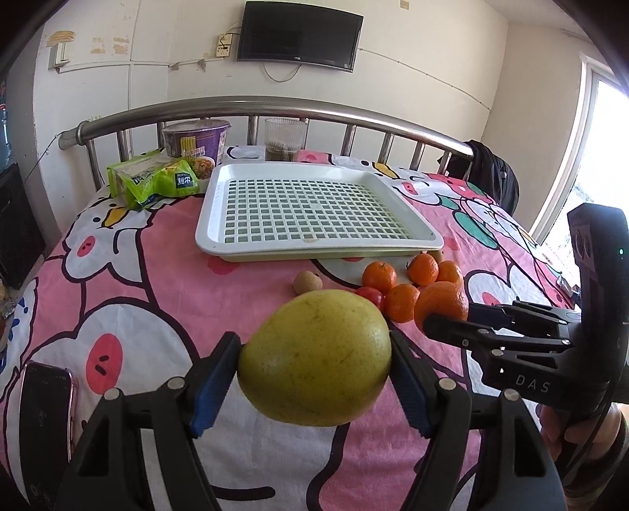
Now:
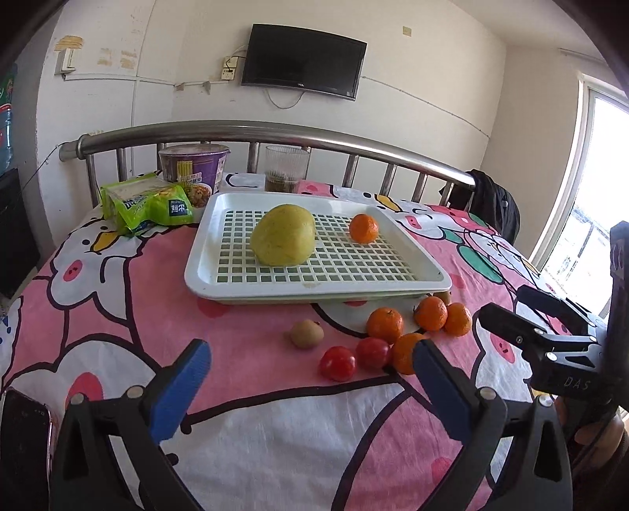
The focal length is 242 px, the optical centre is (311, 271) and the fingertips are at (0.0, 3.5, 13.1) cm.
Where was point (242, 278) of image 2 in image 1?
[248, 237]
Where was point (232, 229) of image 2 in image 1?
[236, 197]
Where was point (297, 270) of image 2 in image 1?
[297, 229]
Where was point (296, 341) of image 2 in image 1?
[298, 291]
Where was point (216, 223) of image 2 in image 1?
[220, 191]
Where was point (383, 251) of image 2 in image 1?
[379, 213]
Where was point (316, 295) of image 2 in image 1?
[315, 249]
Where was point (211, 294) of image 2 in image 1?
[221, 250]
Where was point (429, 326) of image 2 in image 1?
[422, 280]
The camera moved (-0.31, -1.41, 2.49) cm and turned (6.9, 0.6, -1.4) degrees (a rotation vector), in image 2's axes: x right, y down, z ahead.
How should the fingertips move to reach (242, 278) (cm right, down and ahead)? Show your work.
In image 1: (248, 237)
Lens distortion: too large to triangulate
Depth ≈ 25.1 cm
Right of the camera = (x − centre x) × depth ÷ focal length = (242 − 311) × 25.1 ÷ 242 = -7.2 cm
Down from the camera = (y − centre y) × depth ÷ focal length = (278 − 271) × 25.1 ÷ 242 = 0.7 cm
Offset = (right, down, depth) − fingertips = (-7.2, 0.7, 25.1) − (0.0, 3.5, 13.1) = (-7.2, -2.8, 12.0) cm
Between the fingers? no
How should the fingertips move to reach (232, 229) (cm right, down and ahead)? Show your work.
In image 1: (236, 197)
Lens distortion: small
With the camera's turn undone = (236, 197) rotated by (-6.9, -0.6, 1.4) degrees = (237, 226)
Disparity in x = 237 − 232 = 5 px, too small to triangulate
Depth ≈ 32.9 cm
Right of the camera ≈ -11.1 cm
Down from the camera ≈ -5.9 cm
Offset = (right, down, depth) − fingertips = (-11.1, -5.9, 32.9) − (0.0, 3.5, 13.1) = (-11.1, -9.4, 19.8) cm
Between the fingers? no
